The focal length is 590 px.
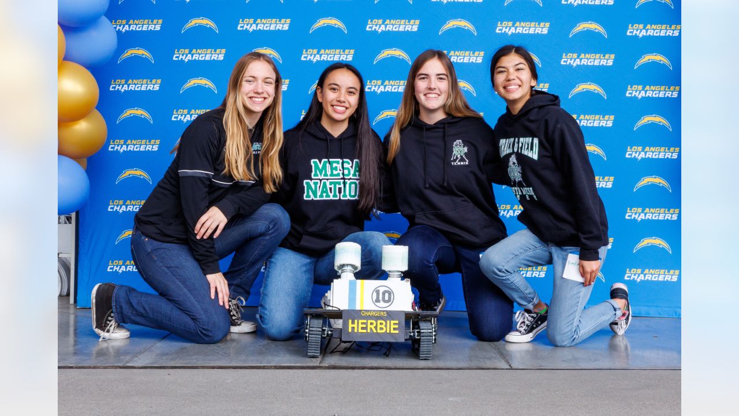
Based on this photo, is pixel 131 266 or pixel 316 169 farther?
pixel 131 266

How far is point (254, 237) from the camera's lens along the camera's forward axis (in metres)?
2.71

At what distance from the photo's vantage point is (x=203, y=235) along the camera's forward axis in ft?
8.21

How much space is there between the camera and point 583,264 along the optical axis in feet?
7.94

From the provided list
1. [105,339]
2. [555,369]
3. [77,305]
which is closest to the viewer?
[555,369]

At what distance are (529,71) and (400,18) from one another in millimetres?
1127

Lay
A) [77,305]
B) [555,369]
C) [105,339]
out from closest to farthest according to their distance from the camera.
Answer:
[555,369]
[105,339]
[77,305]

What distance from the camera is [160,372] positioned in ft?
6.84

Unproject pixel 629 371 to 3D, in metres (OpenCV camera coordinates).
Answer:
(0.94, 0.59, 2.13)

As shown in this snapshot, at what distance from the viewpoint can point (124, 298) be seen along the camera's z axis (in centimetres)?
251

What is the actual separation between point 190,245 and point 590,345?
1774mm

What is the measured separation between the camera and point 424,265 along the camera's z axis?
2.58 m

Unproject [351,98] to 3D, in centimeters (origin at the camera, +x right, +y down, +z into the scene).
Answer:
(-8, -50, 270)

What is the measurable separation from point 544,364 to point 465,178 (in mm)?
932

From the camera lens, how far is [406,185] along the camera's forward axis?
110 inches

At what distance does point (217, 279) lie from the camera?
252cm

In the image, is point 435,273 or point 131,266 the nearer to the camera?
point 435,273

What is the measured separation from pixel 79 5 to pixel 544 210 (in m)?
2.29

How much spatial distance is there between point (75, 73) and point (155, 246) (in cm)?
95

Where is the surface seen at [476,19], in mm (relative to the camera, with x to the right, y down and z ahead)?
(617, -1093, 3438)

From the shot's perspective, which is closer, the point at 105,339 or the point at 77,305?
the point at 105,339

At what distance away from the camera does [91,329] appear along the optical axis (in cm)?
279

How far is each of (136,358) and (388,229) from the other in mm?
1617
